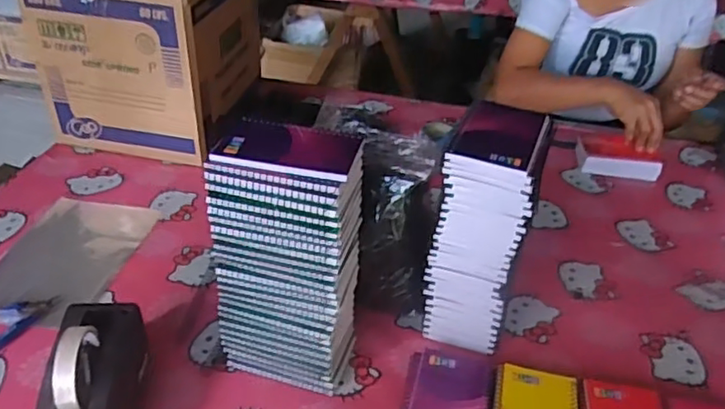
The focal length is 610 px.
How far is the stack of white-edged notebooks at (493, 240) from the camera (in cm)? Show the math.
Edges: (504, 105), (455, 346)
Actual size: about 29.0 cm
Apparent size = sqrt((504 - 455)^2 + (346 - 105)^2) = 246 px
Distance from the camera = focal length * actual size / apparent size = 610 * 29.0 / 246 = 71.9 cm
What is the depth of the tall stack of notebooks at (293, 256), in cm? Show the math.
Edges: (283, 124), (278, 381)
Actual size: about 28.0 cm
Apparent size = sqrt((283 - 278)^2 + (381 - 124)^2) = 257 px
Distance from the camera = focal length * actual size / apparent size = 610 * 28.0 / 257 = 66.5 cm
